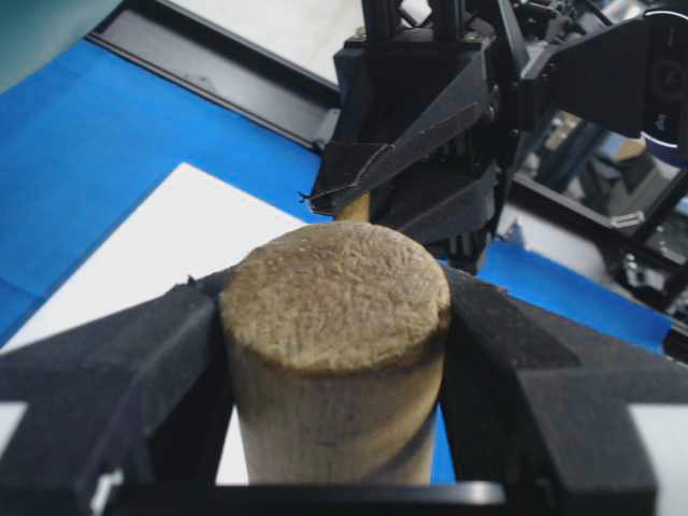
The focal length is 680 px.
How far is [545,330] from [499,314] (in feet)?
0.036

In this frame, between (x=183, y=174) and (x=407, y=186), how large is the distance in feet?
1.191

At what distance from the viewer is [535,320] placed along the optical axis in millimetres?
115

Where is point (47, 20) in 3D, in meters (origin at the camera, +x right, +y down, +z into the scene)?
(-0.255, -0.210, 0.611)

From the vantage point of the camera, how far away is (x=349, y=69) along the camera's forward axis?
10.21 inches

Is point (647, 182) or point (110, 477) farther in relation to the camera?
point (647, 182)

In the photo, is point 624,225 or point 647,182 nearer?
point 624,225

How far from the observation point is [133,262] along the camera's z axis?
0.485 m

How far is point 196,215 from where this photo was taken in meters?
0.554

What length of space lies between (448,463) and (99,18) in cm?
56.5

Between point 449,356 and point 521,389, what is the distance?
42 millimetres

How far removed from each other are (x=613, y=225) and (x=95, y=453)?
34.68 inches

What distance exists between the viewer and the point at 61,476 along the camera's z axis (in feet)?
0.282

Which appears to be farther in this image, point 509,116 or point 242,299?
point 509,116

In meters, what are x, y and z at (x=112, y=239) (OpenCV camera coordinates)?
(-0.159, -0.011, 0.495)

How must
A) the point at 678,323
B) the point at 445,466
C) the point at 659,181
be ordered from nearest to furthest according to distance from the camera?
the point at 445,466
the point at 678,323
the point at 659,181

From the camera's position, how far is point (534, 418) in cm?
8.8

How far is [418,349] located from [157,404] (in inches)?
1.65

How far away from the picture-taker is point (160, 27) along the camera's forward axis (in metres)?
0.790

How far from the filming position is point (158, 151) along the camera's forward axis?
602 mm

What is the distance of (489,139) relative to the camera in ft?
0.952

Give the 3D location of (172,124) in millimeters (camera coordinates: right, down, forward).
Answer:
(-150, -123, 644)

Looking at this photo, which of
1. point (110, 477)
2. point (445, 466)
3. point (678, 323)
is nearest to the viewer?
point (110, 477)
